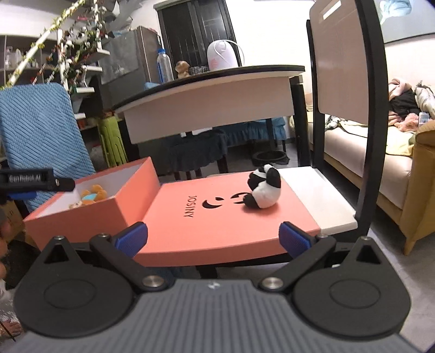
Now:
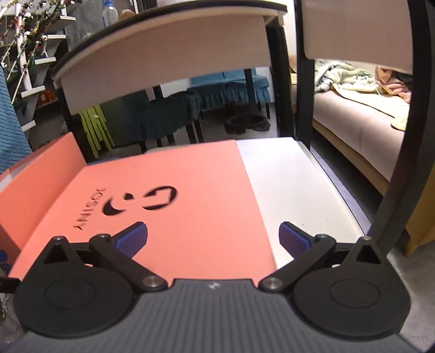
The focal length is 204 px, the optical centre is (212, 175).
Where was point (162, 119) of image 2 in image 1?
[197, 154]
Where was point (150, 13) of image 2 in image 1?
[213, 74]
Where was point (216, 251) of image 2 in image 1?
[283, 215]
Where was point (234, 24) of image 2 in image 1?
[268, 84]
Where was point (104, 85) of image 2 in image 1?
[166, 123]
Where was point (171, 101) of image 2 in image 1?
[204, 138]
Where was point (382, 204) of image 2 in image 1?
[360, 191]
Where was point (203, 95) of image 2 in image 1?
[228, 133]
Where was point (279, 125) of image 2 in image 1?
[299, 160]
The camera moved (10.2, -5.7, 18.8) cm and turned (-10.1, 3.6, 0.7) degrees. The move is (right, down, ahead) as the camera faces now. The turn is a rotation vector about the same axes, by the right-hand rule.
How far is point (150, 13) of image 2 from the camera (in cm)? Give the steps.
Match in image 1: (213, 74)
Lens distortion: too large to triangulate
Estimated depth ≈ 32.4 cm
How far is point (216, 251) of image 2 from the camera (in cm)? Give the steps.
Match in image 1: (283, 215)
Lens distortion: small
Without the rotation = (283, 215) rotated by (10.1, -3.6, -0.7) degrees = (268, 177)
Parallax in y = 177 − 251 = -74 px
Pixels from centre = 177 − 175 = 2 px
Depth = (focal length × move down − pixels from centre × move ahead) / parallax = (204 × (-5.7) − 2 × 18.8) / (-74) = (-1162.8 − 37.6) / (-74) = -1200.4 / (-74) = 16.2 cm
